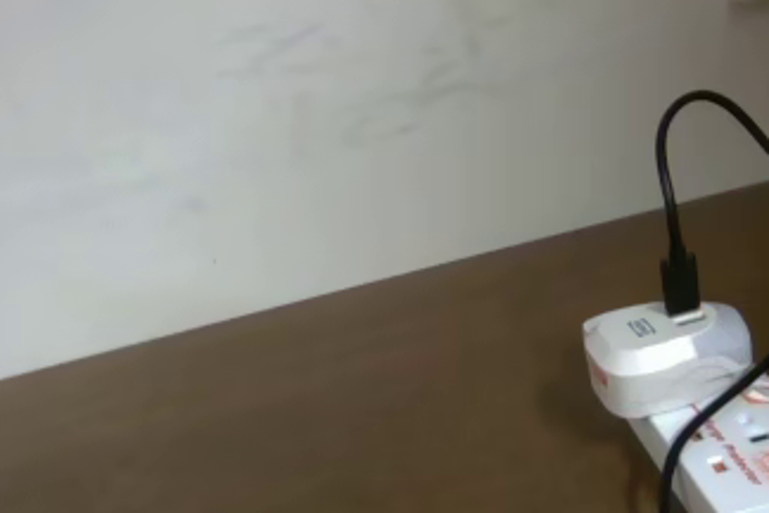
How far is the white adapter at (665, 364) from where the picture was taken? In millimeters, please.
The white adapter at (665, 364) sits about 344mm away.
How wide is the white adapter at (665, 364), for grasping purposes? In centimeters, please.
That'd be about 7.0cm.
